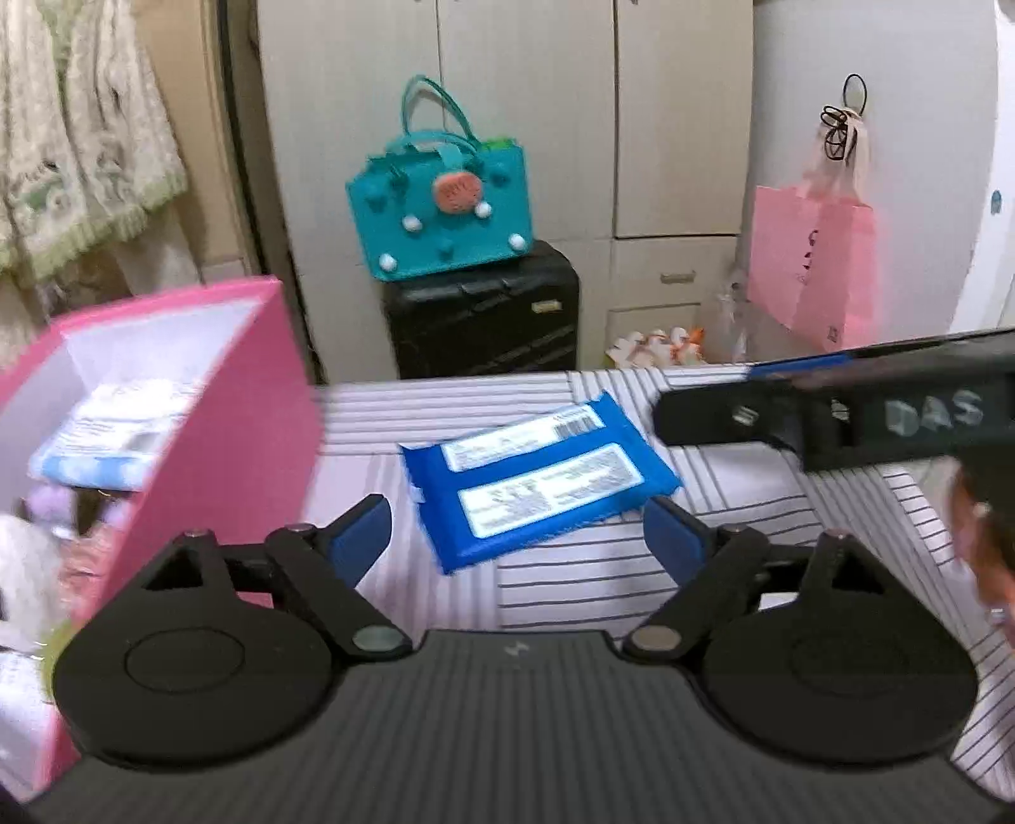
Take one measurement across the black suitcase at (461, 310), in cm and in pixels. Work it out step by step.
True size ≈ 34.5 cm
Edges: (385, 314), (579, 304)
Size in pixels = √((579 − 385)² + (314 − 304)²) = 194 px
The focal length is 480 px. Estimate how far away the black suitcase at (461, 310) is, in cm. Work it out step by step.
Depth = focal length × true size ÷ size in pixels = 480 × 34.5 ÷ 194 = 85.4 cm
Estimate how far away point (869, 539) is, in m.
0.205
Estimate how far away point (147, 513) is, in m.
0.108
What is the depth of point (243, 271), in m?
1.010
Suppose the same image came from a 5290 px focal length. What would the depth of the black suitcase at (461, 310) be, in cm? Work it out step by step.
Depth = focal length × true size ÷ size in pixels = 5290 × 34.5 ÷ 194 = 940.7 cm
